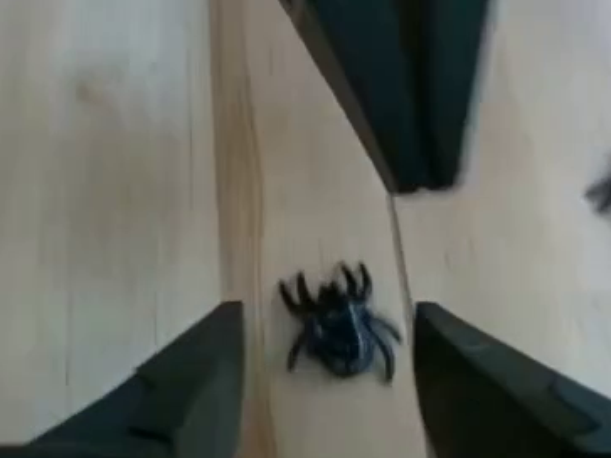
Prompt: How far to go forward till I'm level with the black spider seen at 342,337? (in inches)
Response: Close to 0.7 inches.

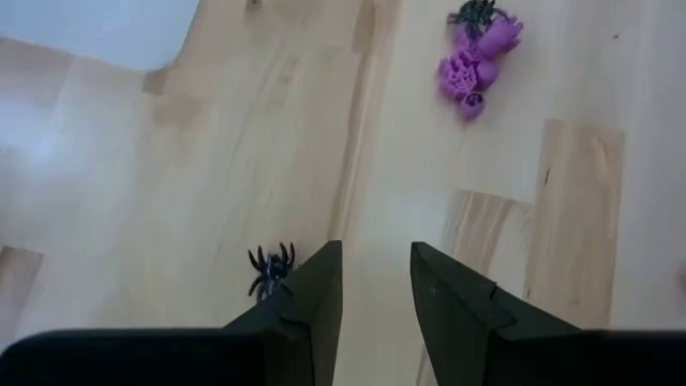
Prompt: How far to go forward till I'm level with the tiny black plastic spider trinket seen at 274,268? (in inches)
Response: Close to 2.1 inches.

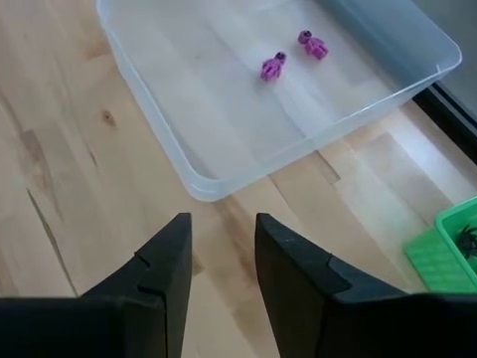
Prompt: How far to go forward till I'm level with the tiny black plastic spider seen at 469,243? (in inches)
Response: Close to 5.2 inches.

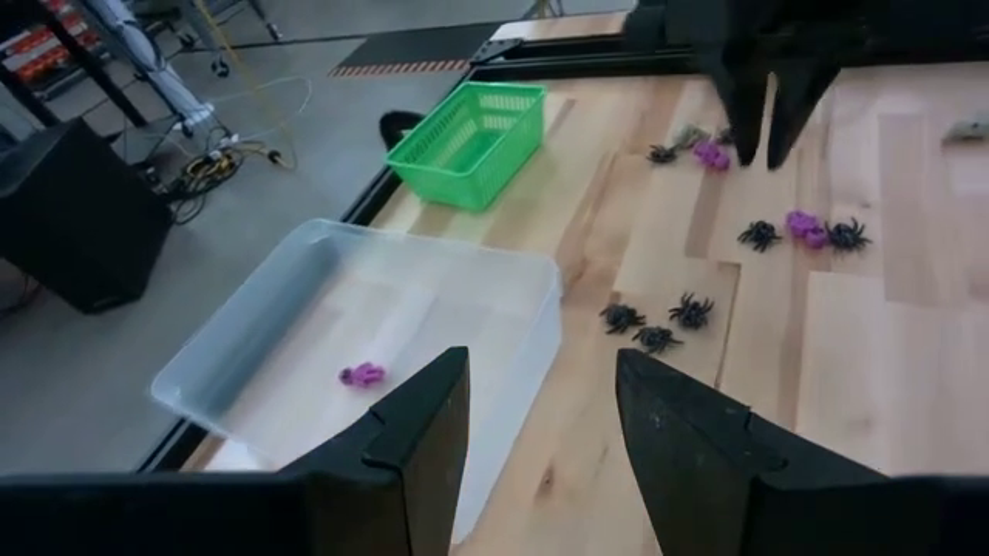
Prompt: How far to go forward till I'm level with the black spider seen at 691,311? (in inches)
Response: Close to 9.0 inches.

